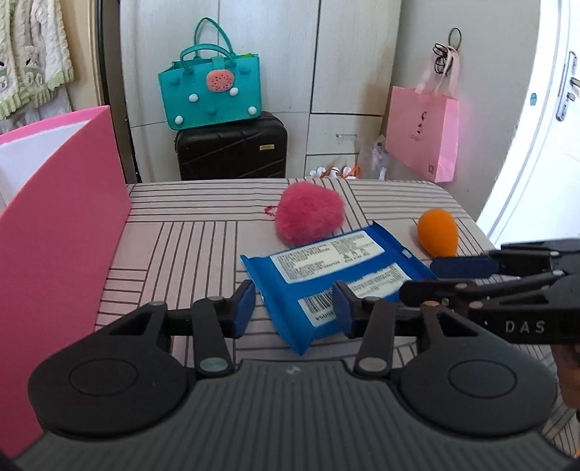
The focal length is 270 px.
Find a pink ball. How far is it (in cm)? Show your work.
Pixel: (311, 211)
Endpoints: (276, 213), (344, 213)
Size in pixels = 344 − 276 = 68 px
Actual size ≈ 5.8 cm
Depth = focal length × actual size / size in pixels = 270 × 5.8 / 68 = 23.0 cm
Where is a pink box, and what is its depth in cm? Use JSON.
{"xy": [65, 205], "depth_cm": 12.4}
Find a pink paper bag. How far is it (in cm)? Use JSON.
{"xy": [423, 120], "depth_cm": 74.1}
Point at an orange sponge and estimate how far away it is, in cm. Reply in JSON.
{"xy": [438, 234], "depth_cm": 21.8}
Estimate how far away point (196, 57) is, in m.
0.752
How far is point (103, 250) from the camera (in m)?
0.178
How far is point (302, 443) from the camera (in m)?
0.036
